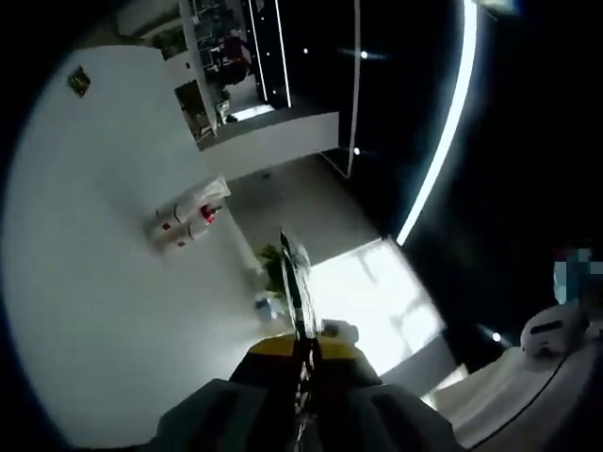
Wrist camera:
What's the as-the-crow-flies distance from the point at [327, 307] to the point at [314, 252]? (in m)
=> 0.78 m
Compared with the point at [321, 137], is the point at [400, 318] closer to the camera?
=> Yes
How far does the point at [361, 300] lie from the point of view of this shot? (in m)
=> 2.48 m
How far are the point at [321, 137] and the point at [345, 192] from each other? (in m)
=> 1.03 m
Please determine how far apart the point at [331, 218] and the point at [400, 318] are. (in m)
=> 1.79 m
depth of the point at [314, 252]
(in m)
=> 2.78 m
